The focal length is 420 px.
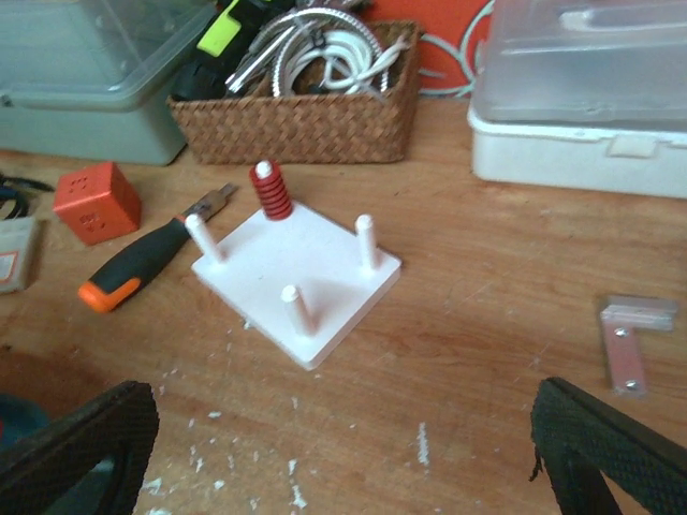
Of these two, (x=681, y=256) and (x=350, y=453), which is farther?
(x=681, y=256)

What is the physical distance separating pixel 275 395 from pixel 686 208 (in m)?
0.395

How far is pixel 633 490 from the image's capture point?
0.063 metres

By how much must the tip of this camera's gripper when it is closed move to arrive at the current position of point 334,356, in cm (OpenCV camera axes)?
(-0.5, 4.8, 23.7)

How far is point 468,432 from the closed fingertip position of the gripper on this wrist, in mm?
224

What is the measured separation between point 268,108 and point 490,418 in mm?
348

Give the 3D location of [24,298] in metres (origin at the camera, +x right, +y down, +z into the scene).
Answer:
(-0.322, 0.044, 0.420)

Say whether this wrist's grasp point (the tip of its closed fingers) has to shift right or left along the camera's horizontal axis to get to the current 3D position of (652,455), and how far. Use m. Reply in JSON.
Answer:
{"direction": "right", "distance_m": 0.044}

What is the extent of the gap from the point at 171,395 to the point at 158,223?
0.684 feet

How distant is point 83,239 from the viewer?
17.54 inches

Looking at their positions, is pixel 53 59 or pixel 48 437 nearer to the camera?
pixel 48 437

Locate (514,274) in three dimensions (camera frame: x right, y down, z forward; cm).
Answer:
(14.9, 1.6, 35.5)

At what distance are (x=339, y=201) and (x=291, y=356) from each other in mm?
182

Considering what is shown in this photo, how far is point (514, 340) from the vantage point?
0.318 metres

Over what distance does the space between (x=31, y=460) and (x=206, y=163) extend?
1.609 feet

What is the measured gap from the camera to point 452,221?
1.319 ft

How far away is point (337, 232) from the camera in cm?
39.4

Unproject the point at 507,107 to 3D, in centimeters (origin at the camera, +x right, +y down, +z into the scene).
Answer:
(14.4, -12.7, 35.7)

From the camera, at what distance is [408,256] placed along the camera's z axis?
38.3 cm

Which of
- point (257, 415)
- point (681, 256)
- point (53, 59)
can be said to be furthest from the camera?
point (53, 59)

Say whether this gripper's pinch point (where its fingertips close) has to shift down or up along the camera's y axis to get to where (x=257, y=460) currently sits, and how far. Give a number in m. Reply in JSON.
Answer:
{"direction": "down", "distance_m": 0.111}

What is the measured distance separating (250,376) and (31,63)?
1.353 feet

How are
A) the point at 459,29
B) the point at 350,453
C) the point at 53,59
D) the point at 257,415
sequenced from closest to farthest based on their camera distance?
the point at 350,453 < the point at 257,415 < the point at 53,59 < the point at 459,29

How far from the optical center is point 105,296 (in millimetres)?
368

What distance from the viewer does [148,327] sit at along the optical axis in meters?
0.375

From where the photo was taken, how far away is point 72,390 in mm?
347
